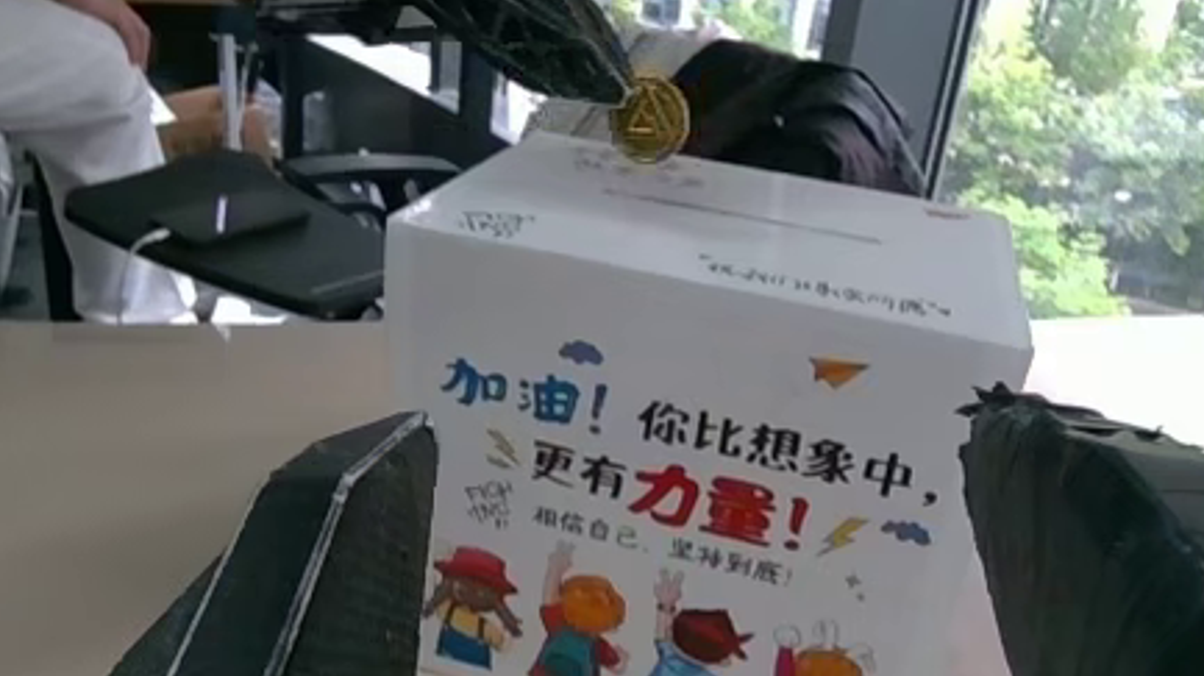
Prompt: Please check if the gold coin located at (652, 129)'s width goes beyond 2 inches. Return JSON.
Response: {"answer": false}

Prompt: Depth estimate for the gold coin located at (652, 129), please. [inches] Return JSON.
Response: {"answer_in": 13.6}

